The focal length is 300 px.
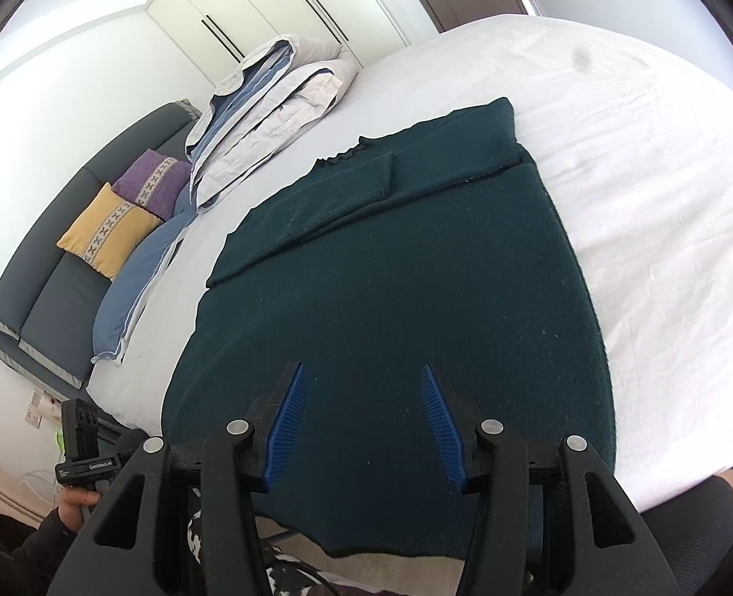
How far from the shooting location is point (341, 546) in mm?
136

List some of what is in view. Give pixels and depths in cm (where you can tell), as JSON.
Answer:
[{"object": "dark green sweater", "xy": [401, 291], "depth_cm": 21.0}, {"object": "white bed", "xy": [637, 142]}]

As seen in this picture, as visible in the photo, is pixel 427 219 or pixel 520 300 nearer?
pixel 520 300

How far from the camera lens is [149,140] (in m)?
1.267

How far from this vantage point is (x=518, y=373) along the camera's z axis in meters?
0.137

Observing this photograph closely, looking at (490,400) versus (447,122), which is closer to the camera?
(490,400)

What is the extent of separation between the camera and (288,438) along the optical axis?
0.086 meters

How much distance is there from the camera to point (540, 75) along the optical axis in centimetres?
28.6

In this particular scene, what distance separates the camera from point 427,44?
33.68 inches

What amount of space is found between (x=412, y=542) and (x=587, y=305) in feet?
0.508

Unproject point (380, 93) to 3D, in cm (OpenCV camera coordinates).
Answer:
(3.2, -48.2, 59.7)

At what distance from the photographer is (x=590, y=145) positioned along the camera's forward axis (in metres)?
0.178

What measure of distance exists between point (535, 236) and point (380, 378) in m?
0.135

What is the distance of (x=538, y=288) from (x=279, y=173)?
1.984ft

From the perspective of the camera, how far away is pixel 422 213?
0.806 ft

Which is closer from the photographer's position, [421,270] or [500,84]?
[421,270]

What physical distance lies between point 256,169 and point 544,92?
2.651ft

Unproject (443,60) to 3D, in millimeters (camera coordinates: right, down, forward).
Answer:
(190, -588, 560)
